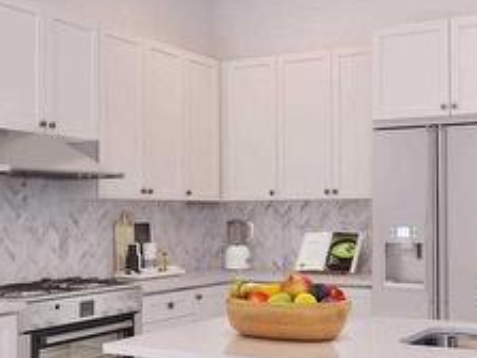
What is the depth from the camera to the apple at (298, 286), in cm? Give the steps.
Edges: (281, 284), (312, 284)
Actual size across the view ≈ 10.6 cm
Apparent size = 312 - 281 = 31 px
Focal length ≈ 740 px
Depth = focal length × actual size / apparent size = 740 × 10.6 / 31 = 253.0 cm
